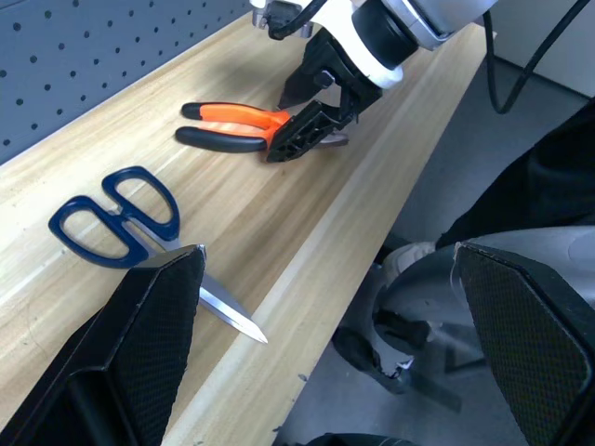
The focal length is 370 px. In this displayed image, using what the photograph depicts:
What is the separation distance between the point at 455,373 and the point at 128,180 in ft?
2.925

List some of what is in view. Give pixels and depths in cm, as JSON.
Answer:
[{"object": "dark-blue-handled scissors", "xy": [116, 218], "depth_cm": 27.2}]

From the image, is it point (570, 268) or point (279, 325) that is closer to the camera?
point (279, 325)

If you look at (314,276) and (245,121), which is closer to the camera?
(314,276)

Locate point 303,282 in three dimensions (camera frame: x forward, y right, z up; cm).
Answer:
(27.2, 0.6, -4.3)

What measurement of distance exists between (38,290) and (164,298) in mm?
219

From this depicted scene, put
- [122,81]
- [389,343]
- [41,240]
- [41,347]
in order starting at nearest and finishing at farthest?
[41,347]
[41,240]
[122,81]
[389,343]

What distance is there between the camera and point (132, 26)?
12.99 inches

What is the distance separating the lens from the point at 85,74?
0.313 m

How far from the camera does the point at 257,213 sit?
0.983ft

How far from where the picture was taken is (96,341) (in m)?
0.060

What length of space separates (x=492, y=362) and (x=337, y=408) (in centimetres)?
82.6

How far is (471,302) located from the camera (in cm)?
9.5

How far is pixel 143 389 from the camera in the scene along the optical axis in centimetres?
6.6

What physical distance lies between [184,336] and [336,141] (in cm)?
28.4

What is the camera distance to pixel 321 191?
0.321 m

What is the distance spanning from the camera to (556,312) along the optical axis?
0.064 metres

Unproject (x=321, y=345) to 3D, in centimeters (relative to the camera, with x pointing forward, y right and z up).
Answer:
(24.9, 1.8, -8.3)
